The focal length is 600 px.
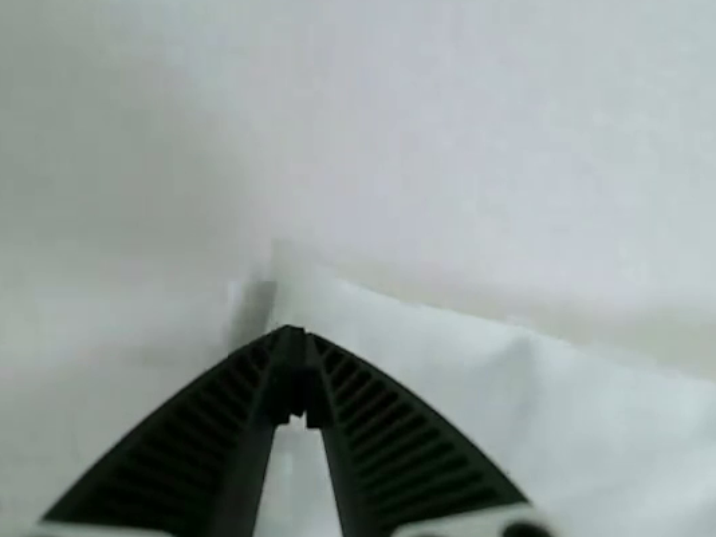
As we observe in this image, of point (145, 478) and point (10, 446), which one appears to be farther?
point (10, 446)

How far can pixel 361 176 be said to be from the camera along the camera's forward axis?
6.19 inches

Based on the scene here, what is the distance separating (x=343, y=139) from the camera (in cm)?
15.5

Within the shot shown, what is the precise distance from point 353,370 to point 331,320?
1.84 inches

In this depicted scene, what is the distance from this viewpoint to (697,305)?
17.7 centimetres

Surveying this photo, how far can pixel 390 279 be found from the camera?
16.4cm

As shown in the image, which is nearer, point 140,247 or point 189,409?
point 189,409

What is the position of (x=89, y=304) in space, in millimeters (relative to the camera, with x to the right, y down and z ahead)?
(-70, 9, 156)

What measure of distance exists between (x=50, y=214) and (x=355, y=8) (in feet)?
0.302

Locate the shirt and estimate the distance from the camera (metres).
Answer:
(575,461), 0.185 metres

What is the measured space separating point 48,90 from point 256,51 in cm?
5.1

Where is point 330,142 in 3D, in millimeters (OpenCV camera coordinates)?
(-7, -32, 154)

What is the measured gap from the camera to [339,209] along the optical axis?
15.8 centimetres

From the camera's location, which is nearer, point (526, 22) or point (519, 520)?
point (519, 520)

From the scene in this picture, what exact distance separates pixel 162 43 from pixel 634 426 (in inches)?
6.66

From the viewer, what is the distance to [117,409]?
16.4cm

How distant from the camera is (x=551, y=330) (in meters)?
0.174

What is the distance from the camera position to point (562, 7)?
15.4 centimetres
